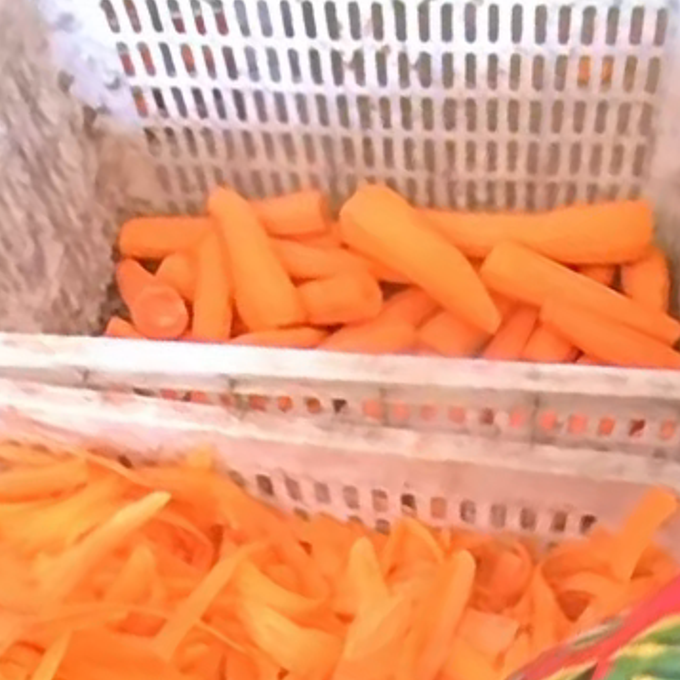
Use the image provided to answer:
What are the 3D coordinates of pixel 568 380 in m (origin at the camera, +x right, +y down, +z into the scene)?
(0.113, 0.020, 0.530)

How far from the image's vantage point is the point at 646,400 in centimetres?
52.8

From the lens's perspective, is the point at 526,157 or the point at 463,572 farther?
the point at 526,157

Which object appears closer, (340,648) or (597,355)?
(340,648)

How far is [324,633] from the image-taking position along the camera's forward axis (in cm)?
55.9

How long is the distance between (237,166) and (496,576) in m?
0.46

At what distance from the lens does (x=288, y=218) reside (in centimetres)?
89.7

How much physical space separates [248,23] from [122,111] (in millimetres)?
144

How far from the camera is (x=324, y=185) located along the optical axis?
3.004ft

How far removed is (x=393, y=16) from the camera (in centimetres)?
77.8

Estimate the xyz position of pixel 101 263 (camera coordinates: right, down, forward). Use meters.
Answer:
(-0.199, -0.062, 0.931)

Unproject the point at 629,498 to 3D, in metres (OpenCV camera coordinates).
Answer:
(0.154, 0.084, 0.564)

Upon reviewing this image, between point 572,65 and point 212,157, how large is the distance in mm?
304

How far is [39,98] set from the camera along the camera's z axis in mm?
808

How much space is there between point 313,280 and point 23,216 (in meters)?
0.23

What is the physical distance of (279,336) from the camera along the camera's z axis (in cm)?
85.4

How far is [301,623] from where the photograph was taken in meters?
0.56

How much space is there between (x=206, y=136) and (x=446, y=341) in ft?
0.84

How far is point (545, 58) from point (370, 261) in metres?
0.20

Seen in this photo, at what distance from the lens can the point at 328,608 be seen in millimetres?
574

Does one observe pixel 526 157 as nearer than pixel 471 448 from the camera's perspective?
No
